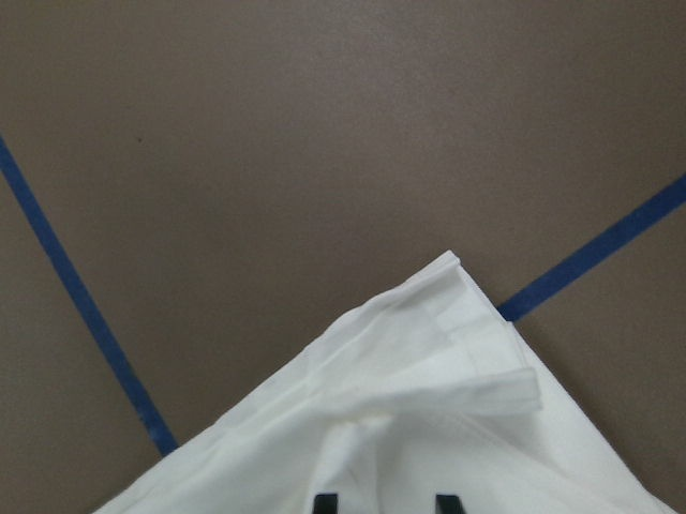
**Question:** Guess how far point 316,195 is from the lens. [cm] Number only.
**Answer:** 24.5

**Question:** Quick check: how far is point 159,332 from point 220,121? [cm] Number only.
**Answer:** 11.4

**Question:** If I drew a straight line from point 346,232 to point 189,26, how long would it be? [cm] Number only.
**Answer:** 14.8

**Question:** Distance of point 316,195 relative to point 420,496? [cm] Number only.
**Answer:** 14.4

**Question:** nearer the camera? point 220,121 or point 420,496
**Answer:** point 420,496

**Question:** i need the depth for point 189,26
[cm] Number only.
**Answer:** 27.3

